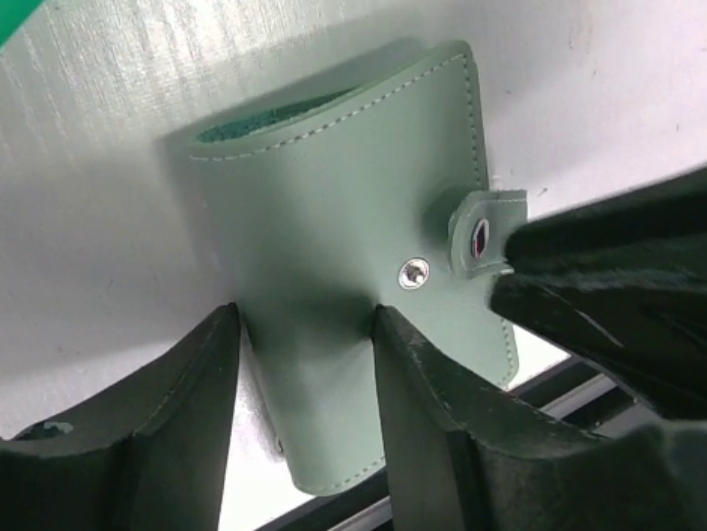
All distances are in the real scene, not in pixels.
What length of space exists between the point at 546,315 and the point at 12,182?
0.12 metres

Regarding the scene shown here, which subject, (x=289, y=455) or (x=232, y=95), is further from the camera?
(x=289, y=455)

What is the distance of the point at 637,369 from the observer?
0.431 ft

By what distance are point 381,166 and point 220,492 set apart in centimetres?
7.9

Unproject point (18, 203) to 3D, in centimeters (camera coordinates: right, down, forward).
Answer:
(-7.0, -1.3, 11.8)

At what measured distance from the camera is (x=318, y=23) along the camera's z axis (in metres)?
0.13

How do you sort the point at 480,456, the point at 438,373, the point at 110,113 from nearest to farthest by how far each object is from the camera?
the point at 480,456, the point at 438,373, the point at 110,113

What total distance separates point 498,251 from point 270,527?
11.4 cm

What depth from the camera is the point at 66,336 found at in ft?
0.44

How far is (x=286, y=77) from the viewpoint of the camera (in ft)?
0.45

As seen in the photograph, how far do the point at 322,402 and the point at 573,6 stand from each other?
5.05 inches

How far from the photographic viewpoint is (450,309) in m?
0.17

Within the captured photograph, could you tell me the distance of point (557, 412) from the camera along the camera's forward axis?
0.24 meters

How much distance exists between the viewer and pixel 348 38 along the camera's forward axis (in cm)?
13.9

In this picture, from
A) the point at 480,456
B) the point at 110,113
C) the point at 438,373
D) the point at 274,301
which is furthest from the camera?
the point at 274,301

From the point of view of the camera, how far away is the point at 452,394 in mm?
90

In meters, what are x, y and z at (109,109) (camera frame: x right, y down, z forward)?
(-0.052, -0.033, 0.120)

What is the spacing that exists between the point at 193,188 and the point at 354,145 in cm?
3.9

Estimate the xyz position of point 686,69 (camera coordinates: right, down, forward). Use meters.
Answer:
(0.109, -0.064, 0.200)

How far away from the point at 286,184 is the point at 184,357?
0.144 ft

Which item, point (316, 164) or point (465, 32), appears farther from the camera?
point (465, 32)

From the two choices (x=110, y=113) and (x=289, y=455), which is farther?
(x=289, y=455)

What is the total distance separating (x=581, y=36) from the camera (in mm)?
172
